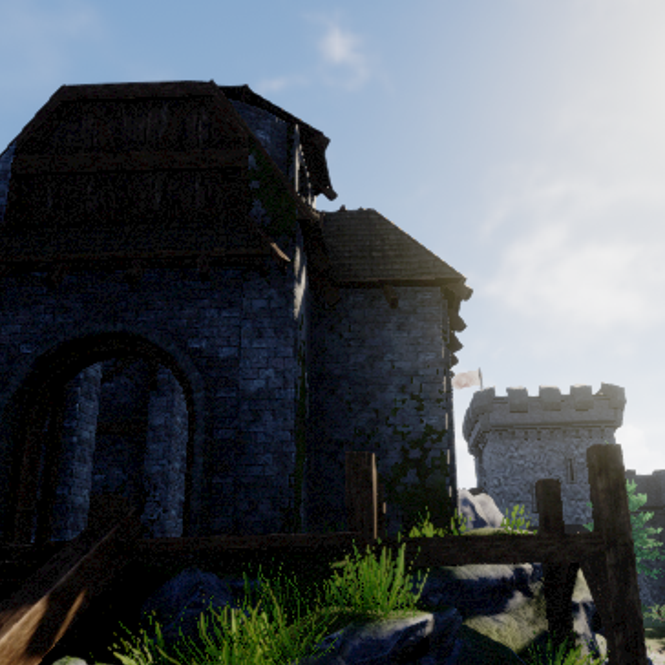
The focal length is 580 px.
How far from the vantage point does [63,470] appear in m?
13.3

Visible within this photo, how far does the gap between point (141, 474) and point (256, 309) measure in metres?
10.4

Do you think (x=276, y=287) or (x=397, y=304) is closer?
(x=276, y=287)

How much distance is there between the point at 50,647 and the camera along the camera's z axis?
5469 millimetres

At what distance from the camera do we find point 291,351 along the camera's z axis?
10.4m

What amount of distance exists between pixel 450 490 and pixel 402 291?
478cm

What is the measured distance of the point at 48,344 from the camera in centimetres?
1077

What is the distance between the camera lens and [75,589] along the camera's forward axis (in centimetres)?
598

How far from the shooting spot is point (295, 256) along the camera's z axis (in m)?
11.1

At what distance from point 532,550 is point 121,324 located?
784cm

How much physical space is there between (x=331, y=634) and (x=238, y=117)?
10.3 metres

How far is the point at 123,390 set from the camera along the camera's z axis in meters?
19.9

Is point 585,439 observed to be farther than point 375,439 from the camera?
Yes

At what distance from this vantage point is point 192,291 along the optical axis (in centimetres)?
1112

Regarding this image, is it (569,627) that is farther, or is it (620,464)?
(569,627)

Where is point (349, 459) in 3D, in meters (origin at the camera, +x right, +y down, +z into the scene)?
(0.22, 1.54, 6.92)

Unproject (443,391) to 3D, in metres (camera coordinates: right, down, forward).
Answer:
(2.50, 1.35, 12.88)

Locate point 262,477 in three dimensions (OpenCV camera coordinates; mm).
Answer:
(-1138, 2417, 9611)

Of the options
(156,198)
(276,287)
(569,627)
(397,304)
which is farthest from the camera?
(397,304)

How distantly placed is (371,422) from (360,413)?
32 cm

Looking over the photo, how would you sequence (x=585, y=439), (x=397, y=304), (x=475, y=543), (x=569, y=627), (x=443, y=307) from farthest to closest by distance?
(x=585, y=439), (x=443, y=307), (x=397, y=304), (x=569, y=627), (x=475, y=543)

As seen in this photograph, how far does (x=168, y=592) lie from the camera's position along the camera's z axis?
6830 millimetres

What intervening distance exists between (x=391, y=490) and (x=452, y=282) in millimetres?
4871
